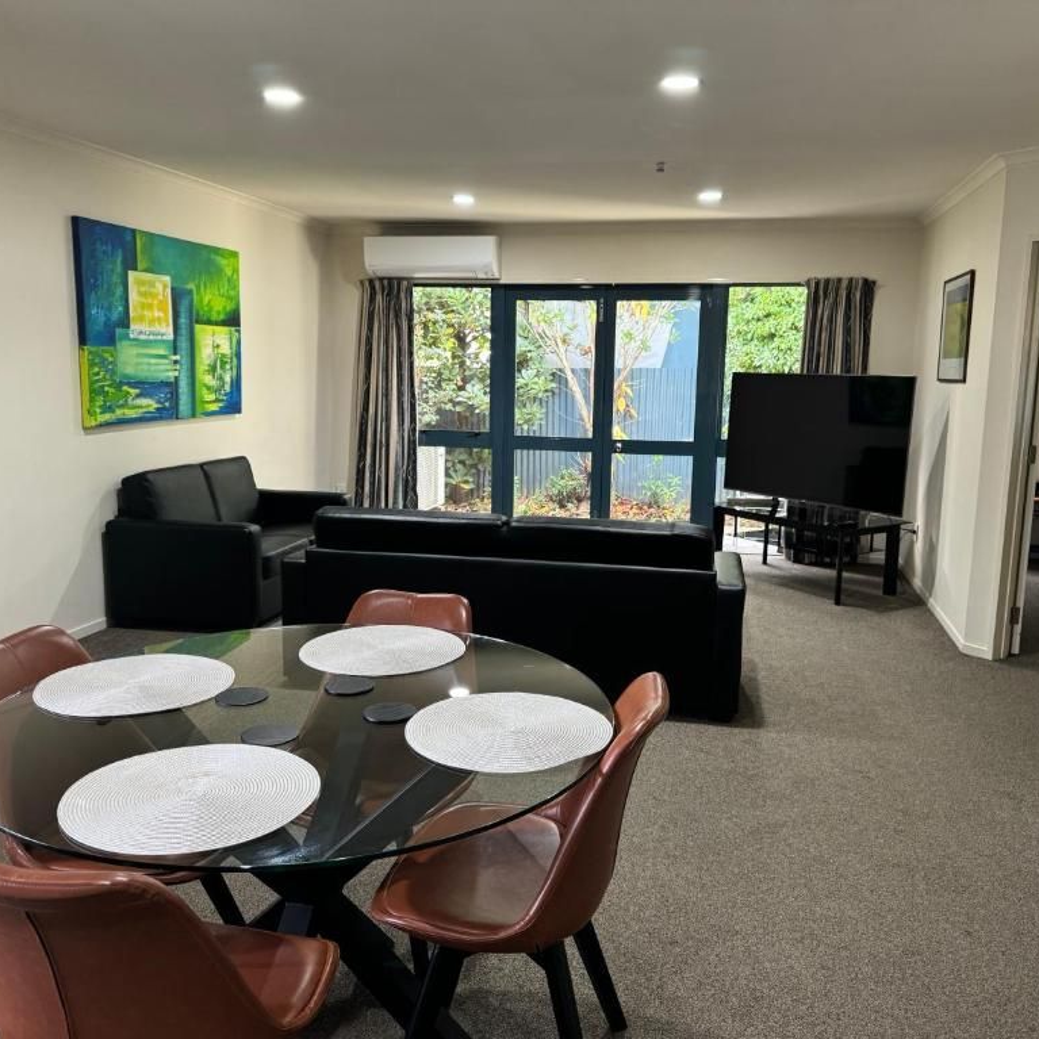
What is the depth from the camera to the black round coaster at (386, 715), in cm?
196.9
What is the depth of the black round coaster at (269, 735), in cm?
185.1
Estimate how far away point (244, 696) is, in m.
2.068
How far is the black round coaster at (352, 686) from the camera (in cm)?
214.5
